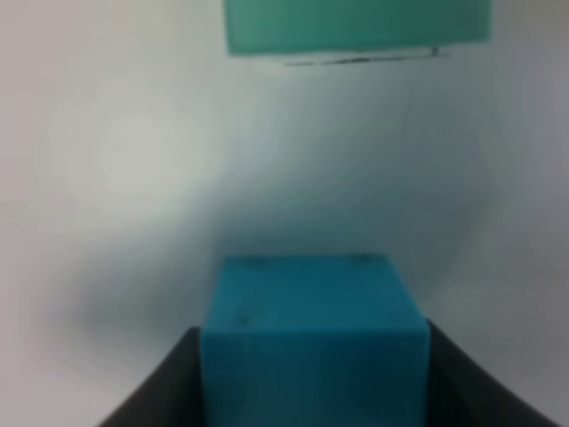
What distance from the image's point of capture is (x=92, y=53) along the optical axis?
0.12 m

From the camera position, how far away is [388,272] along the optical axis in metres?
0.12

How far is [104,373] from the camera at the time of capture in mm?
96

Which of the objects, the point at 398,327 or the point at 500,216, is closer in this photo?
the point at 398,327

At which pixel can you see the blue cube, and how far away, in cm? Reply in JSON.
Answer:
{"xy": [311, 342], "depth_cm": 10.1}

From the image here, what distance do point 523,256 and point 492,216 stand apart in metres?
0.01

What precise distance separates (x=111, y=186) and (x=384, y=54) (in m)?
0.07

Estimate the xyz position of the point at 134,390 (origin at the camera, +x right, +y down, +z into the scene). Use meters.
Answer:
(-0.030, 0.034, 0.107)

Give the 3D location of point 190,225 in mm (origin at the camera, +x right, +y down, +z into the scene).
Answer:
(-22, 3, 126)

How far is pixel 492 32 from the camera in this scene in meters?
0.12

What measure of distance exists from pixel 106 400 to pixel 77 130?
0.06 meters

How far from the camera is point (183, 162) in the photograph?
123 millimetres

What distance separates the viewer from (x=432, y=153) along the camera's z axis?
12.3 cm

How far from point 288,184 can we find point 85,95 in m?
0.05

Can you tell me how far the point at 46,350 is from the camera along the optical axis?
0.13 meters

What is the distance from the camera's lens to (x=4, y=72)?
0.12m

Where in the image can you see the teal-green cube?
[356,25]

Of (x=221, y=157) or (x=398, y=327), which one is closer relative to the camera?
(x=398, y=327)
